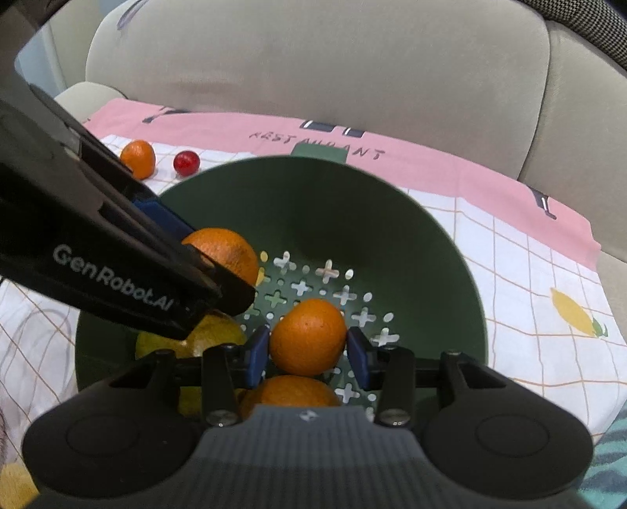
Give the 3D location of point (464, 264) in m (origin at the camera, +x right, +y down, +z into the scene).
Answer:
(0.075, 0.000, 0.127)

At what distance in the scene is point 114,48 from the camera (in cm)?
40.6

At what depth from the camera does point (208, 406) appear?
60 mm

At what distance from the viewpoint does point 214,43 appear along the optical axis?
0.35 metres

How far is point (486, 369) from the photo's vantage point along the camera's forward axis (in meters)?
0.07

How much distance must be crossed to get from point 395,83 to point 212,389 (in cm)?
38.5

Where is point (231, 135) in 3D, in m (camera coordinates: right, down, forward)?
(-0.101, -0.167, 0.347)

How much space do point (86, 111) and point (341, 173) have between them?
2.019 feet

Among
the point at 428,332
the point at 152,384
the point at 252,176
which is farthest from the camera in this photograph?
the point at 252,176

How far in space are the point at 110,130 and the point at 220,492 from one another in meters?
0.57

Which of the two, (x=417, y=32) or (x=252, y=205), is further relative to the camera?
(x=417, y=32)

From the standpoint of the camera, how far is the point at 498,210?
263 mm

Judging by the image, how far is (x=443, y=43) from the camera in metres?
0.26

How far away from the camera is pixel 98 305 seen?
48mm

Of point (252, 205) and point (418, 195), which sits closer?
point (252, 205)

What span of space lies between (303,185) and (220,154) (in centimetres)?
19.2

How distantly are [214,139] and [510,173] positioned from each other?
0.40m

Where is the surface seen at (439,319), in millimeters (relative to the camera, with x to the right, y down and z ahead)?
(68, 29, 141)

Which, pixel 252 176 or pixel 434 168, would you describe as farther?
pixel 434 168

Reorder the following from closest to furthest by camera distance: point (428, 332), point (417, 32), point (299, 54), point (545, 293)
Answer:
1. point (428, 332)
2. point (545, 293)
3. point (417, 32)
4. point (299, 54)

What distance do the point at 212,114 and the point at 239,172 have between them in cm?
30.3

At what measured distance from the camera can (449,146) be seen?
0.33 m

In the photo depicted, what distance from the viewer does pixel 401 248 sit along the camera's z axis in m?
0.17
